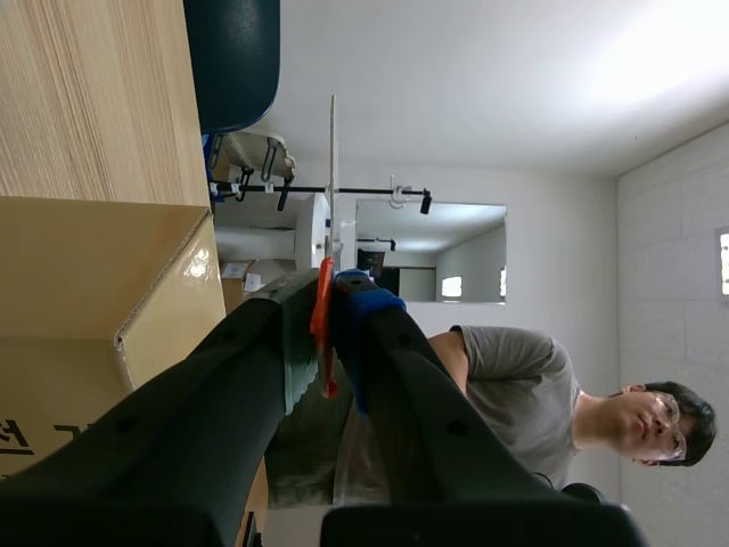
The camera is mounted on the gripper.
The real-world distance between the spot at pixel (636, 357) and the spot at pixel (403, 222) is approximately 1.48 metres.
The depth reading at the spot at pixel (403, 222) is 2.79 metres.
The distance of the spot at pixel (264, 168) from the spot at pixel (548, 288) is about 1.65 metres.
